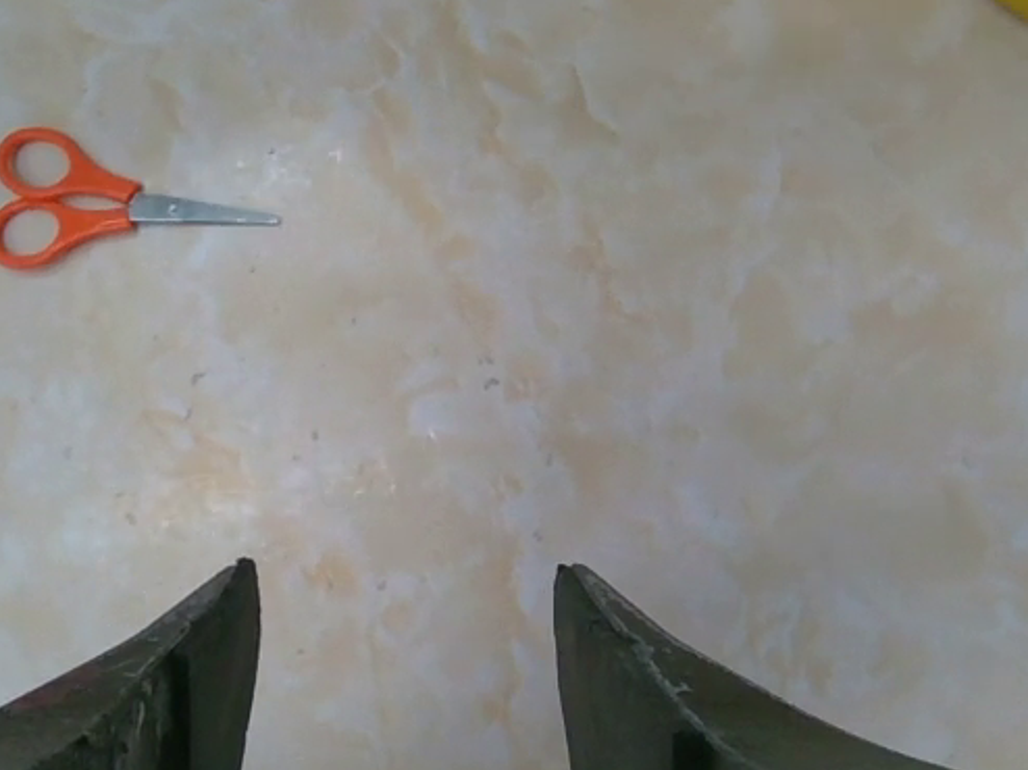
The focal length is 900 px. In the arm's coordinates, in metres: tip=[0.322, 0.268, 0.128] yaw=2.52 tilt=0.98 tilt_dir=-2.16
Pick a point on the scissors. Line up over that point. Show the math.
Scissors: at (82, 221)
Going straight down, the gripper lands at: (425, 580)
Offset right in the picture ≈ -0.107 m
Offset up in the picture ≈ 0.109 m
Picture right, in the arm's axes = (cos(yaw), sin(yaw)) = (cos(2.52), sin(2.52)) = (-0.813, 0.582)
Picture up, in the arm's axes = (-sin(yaw), cos(yaw)) = (-0.582, -0.813)
Move = offset right × picture right + offset up × picture up = -0.107 × (-0.813, 0.582) + 0.109 × (-0.582, -0.813) = (0.024, -0.151) m
Target = tip + move = (0.322, 0.268) + (0.024, -0.151) = (0.346, 0.117) m
Distance to move = √(0.024² + (-0.151)²) = 0.153 m
Lined up already (within 0.02 m)? 0.153 ≥ 0.02, so no
